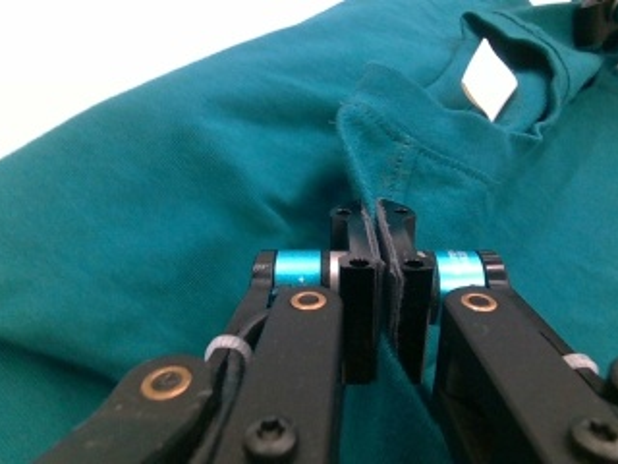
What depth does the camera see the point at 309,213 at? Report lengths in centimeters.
Around 14.2 cm

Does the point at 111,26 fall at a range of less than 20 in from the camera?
Yep

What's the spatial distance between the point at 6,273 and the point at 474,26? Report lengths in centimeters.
Around 24.3 cm

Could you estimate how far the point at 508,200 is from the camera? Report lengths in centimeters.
Around 18.3 cm

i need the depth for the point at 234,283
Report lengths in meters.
Around 0.119 m

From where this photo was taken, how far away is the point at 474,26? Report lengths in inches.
Around 9.0 in

